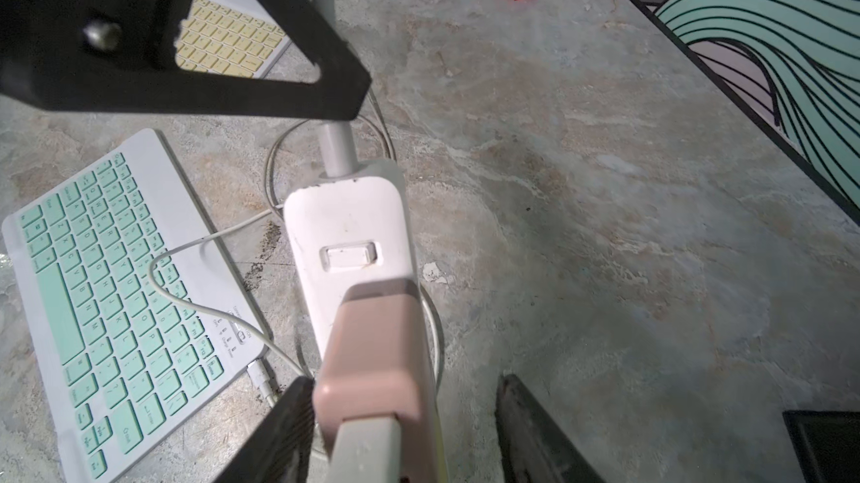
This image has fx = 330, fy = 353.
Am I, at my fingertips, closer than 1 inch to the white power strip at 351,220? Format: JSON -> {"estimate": false}
